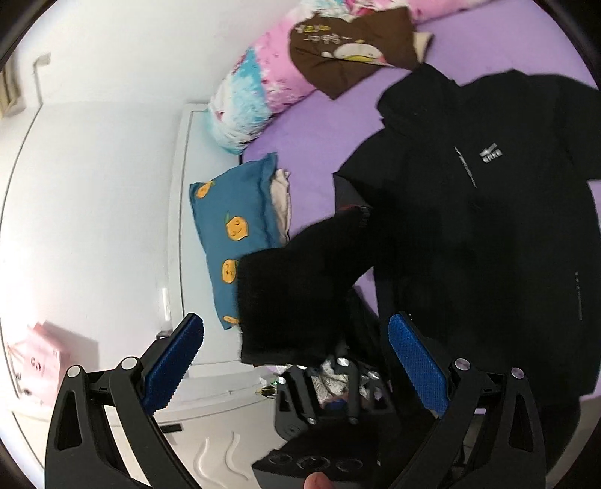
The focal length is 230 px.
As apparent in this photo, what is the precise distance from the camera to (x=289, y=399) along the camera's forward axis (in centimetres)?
18.0

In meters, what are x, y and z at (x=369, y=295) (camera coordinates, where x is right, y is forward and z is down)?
(0.182, 0.555, 0.107)

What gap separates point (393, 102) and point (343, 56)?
0.238 metres

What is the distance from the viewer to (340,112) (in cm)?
62.8

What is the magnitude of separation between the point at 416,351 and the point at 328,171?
666mm

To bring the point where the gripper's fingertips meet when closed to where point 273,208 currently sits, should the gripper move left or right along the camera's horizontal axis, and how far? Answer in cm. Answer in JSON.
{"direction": "left", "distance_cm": 8.3}

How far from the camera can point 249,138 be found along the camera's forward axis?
0.985 meters

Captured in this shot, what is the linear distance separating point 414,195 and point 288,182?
50.7 cm

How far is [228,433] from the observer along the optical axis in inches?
39.64

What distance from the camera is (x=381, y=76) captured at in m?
0.490

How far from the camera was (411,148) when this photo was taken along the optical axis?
43.5cm

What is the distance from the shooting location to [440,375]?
0.200ft

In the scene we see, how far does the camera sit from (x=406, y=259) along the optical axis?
45.7 centimetres

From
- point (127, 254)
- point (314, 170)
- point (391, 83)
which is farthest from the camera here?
point (127, 254)

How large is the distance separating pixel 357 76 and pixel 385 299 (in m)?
0.635

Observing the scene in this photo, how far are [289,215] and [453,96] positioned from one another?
2.128 ft

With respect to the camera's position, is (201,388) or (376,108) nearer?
(376,108)

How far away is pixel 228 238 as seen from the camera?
2.638ft

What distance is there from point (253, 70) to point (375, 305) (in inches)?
37.00

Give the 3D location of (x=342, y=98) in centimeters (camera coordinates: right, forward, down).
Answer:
(14.8, 61.4, -49.1)

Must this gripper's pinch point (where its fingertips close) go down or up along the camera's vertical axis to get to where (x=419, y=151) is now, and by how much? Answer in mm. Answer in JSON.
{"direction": "up", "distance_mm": 257}

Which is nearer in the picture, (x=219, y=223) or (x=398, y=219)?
(x=398, y=219)

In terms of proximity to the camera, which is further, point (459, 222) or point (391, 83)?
point (391, 83)

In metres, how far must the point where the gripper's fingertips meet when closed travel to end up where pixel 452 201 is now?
0.400

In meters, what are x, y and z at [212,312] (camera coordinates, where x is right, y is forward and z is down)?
(-0.365, 0.937, 0.260)

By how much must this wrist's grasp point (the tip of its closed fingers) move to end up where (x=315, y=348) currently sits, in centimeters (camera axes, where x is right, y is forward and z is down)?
(1.1, 1.1, 2.5)

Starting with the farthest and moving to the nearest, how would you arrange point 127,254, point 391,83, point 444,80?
point 127,254 → point 391,83 → point 444,80
